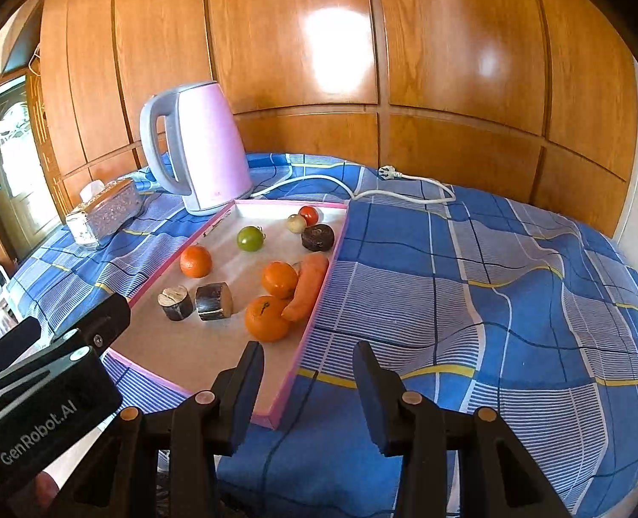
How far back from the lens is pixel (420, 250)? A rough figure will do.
13 in
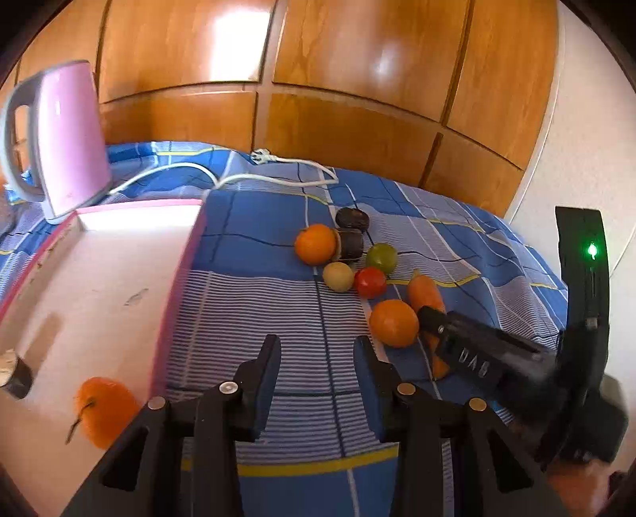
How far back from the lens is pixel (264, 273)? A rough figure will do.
8 in
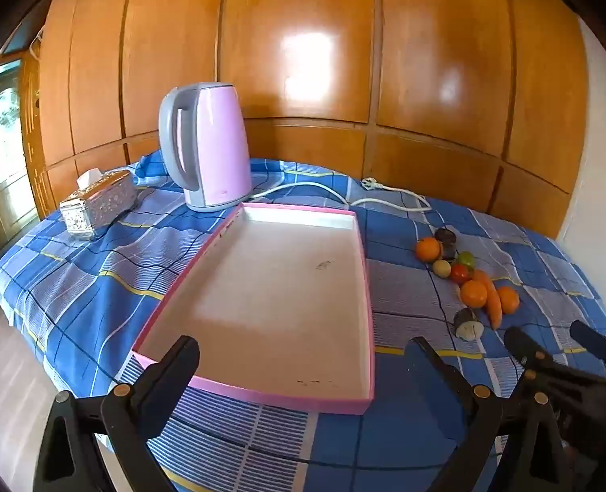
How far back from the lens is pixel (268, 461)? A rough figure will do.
5 in
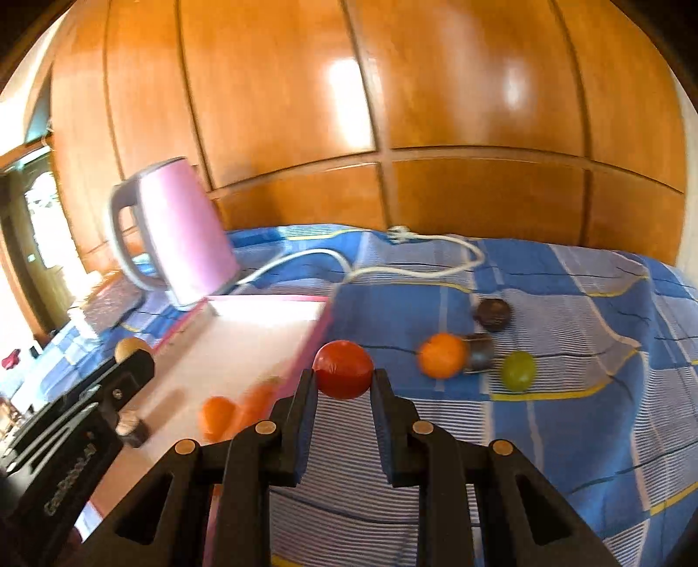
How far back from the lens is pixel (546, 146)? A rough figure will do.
11 in
